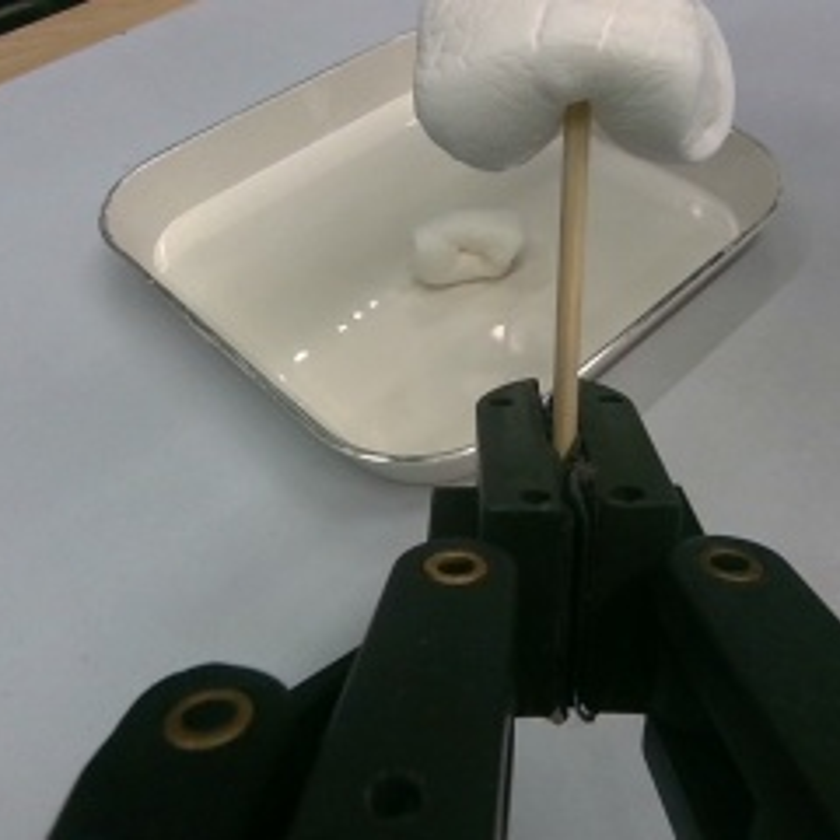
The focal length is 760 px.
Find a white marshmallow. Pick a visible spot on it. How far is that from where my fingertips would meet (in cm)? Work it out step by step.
Where the fingertips would meet: at (540, 471), depth ≈ 11.4 cm
White marshmallow: at (575, 71), depth ≈ 9.1 cm
Forward = object depth − fingertip depth = 9.1 − 11.4 = -2.3 cm
Right of the fingertips ≈ 0.2 cm
Down from the fingertips ≈ -4.9 cm
Total distance = √(forward² + right² + down²) = √((-2.3)² + 0.2² + (-4.9)²) = 5.4 cm
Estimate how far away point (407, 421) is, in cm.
18.3
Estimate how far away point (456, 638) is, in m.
0.062
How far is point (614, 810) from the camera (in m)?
0.130
